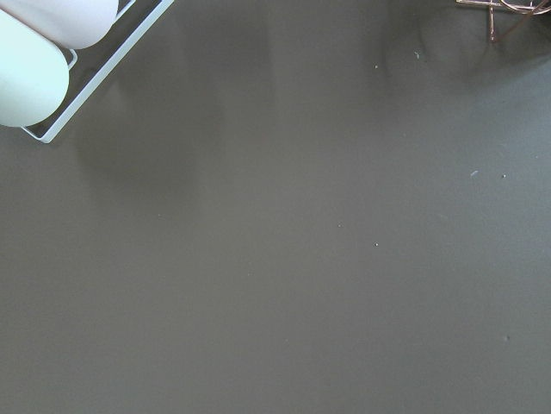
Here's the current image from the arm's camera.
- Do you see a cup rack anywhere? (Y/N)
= Y
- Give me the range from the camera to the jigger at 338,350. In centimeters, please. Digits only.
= no jigger in view
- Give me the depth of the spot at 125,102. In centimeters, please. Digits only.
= 39.3
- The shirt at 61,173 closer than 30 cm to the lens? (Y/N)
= not in the image
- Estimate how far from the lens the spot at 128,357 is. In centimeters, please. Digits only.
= 37.1
